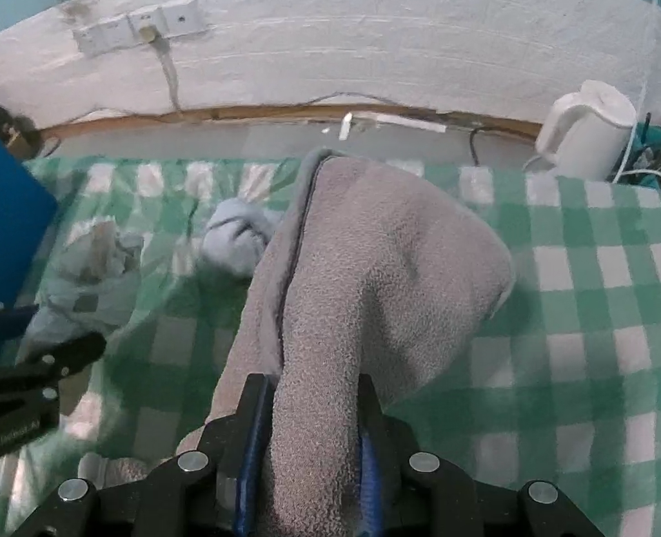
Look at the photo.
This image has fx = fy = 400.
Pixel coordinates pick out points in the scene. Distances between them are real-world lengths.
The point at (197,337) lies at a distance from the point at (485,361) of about 0.201 m.
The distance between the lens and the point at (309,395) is 0.096 m.
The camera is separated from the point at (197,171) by 0.313 m.
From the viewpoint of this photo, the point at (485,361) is 0.251 m away.
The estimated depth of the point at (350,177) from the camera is 0.149 m.
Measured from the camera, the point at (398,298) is 0.129 m away.
